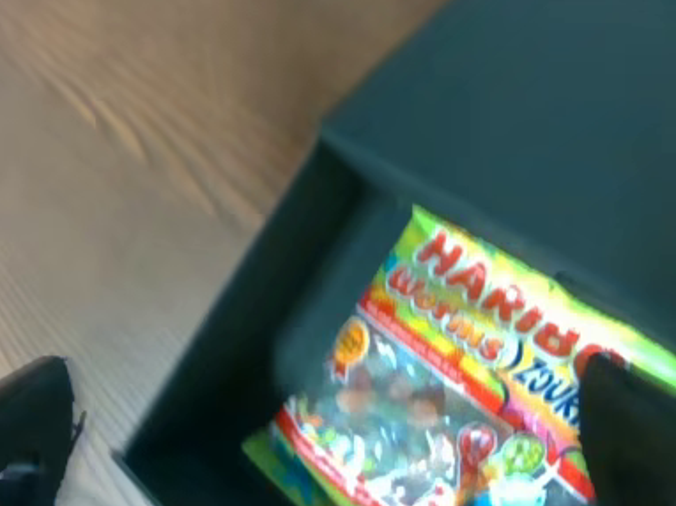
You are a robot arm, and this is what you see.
The lateral offset of the box seen at 623,114 from the gripper fingertips is 0.132 meters right.
The box seen at 623,114 sits 0.248 meters from the camera.
